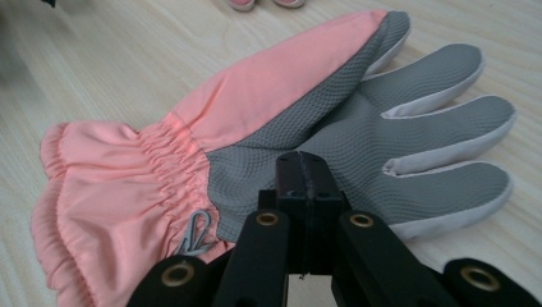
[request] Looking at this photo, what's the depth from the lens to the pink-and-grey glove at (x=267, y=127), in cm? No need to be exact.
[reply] 13 centimetres
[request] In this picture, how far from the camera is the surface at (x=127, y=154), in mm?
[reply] 152 millimetres
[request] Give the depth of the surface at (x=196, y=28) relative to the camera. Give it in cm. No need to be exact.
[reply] 20 centimetres
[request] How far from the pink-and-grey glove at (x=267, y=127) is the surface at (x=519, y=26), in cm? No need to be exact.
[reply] 18 centimetres
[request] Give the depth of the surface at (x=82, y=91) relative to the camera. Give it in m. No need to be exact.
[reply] 0.19 metres
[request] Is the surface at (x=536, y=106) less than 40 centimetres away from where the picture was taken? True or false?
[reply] true
